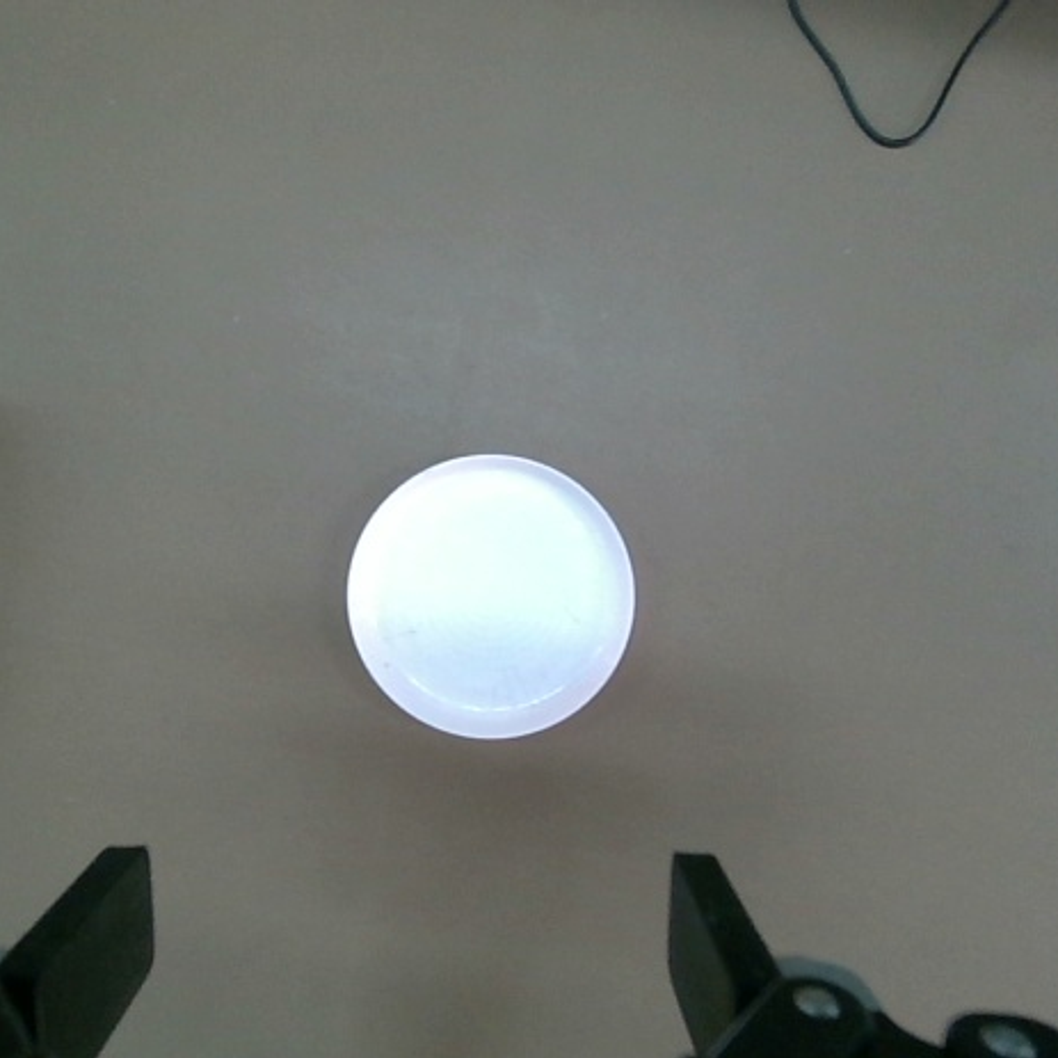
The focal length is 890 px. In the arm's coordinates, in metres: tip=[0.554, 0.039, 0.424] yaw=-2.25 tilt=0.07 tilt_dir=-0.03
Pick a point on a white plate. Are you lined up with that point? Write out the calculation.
White plate: at (487, 572)
Spot straight below the gripper: (483, 605)
Error right in the picture: about 0.003 m
Error up in the picture: about 0.022 m
Picture right, in the arm's axes = (cos(yaw), sin(yaw)) = (cos(-2.25), sin(-2.25)) = (-0.628, -0.778)
Picture up, in the arm's axes = (-sin(yaw), cos(yaw)) = (0.778, -0.628)
Move = error right * picture right + error up * picture up = 0.003 * (-0.628, -0.778) + 0.022 * (0.778, -0.628) = (0.015, -0.016) m
Target = tip + move = (0.554, 0.039) + (0.015, -0.016) = (0.569, 0.023) m
Length of the move = sqrt(0.015^2 + (-0.016)^2) = 0.022 m
Lined up (within 0.02 m)? 0.022 >= 0.02, so no
